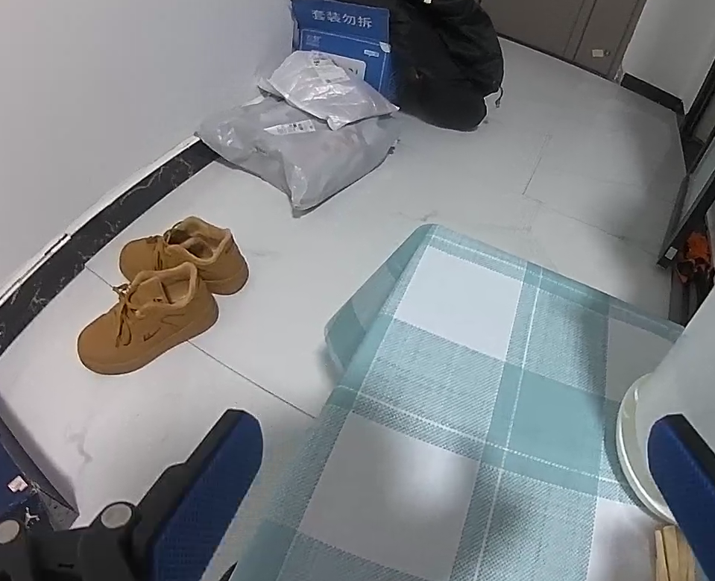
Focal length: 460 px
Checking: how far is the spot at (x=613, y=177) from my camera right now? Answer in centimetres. Approx. 126.0 centimetres
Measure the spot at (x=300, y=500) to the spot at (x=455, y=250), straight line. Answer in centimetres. Approx. 20.9 centimetres
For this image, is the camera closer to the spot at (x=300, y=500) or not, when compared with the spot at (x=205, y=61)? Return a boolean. True
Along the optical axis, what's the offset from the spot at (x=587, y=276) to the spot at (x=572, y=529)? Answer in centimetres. Approx. -74.5 centimetres
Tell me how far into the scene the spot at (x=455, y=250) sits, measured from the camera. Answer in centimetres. Approx. 33.3 centimetres
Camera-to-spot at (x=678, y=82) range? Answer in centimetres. Approx. 175.1 centimetres
